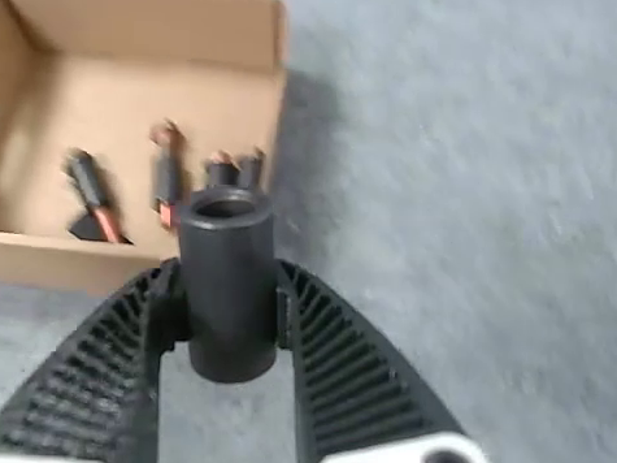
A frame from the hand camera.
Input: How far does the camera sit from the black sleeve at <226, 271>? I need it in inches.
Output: about 4.7 inches
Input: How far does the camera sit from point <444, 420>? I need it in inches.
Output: about 3.6 inches
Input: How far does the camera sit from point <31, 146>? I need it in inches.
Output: about 14.8 inches
